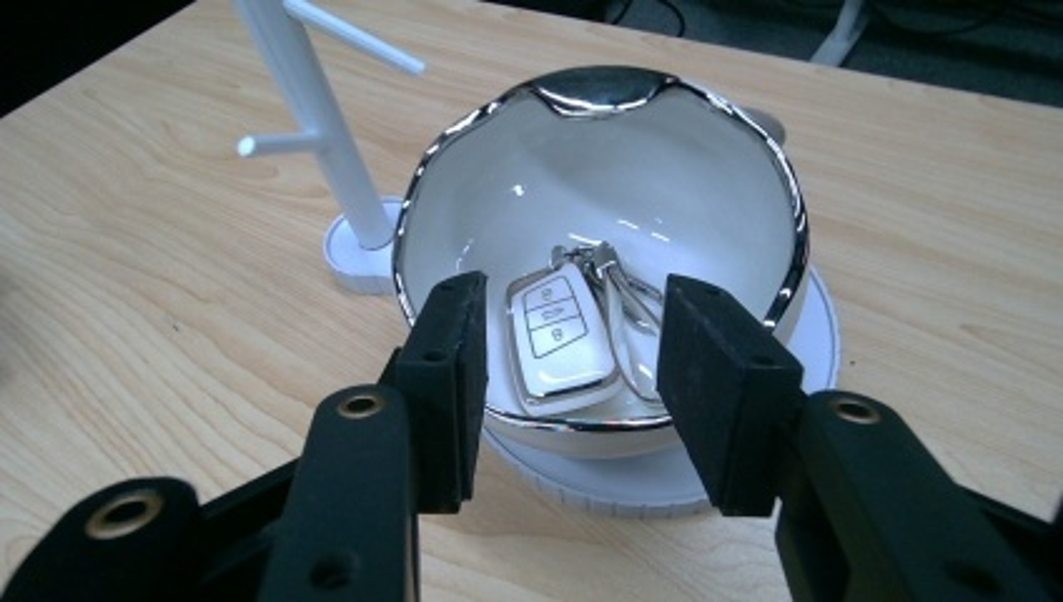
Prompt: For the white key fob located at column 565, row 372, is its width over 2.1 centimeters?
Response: Yes.

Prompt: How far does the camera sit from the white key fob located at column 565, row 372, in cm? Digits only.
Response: 20.0

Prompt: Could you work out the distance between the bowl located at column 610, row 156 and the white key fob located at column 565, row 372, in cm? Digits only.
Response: 8.8

